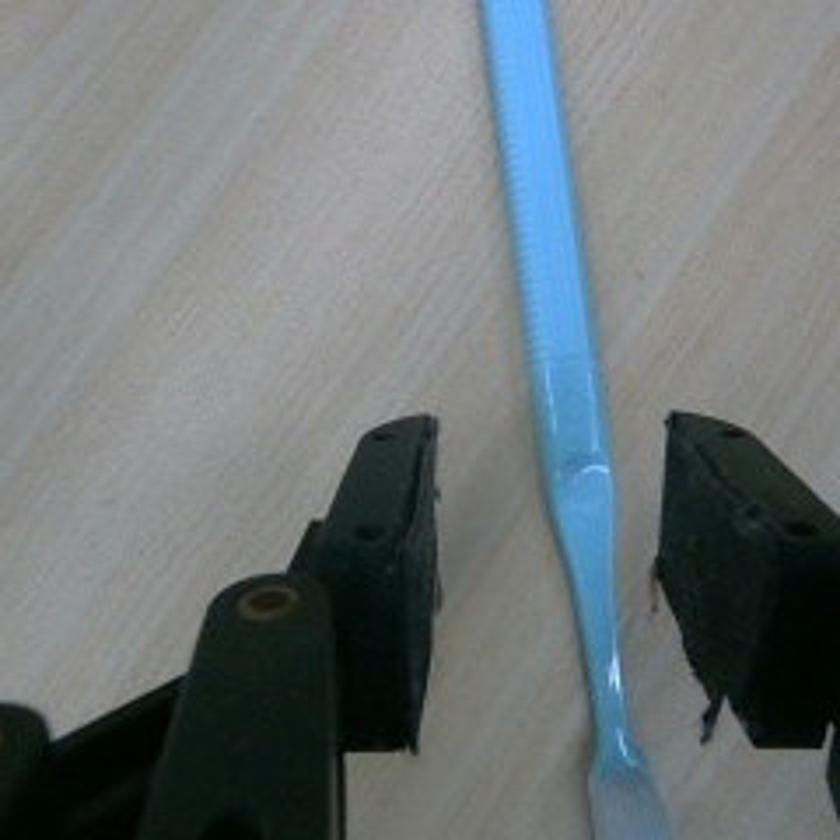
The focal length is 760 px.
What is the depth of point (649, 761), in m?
0.145
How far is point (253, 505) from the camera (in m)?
0.143
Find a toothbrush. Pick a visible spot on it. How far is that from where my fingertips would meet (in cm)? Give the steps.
Where the fingertips would meet: at (554, 471), depth: about 11.4 cm
Toothbrush: at (628, 803), depth: about 14.2 cm
Ahead = object depth - fingertip depth = 14.2 - 11.4 = 2.8 cm
Right of the fingertips: about 1.6 cm
Down from the fingertips: about 6.5 cm
Straight-line distance = sqrt(ahead^2 + right^2 + down^2) = sqrt(2.8^2 + 1.6^2 + 6.5^2) = 7.3 cm
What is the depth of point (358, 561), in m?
0.071
